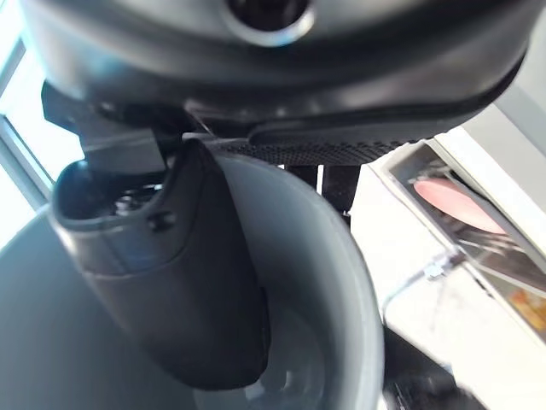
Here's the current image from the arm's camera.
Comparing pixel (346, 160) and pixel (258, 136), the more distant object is pixel (346, 160).
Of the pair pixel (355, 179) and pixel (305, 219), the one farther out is pixel (355, 179).
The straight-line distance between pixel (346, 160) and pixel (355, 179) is 1.2 inches.
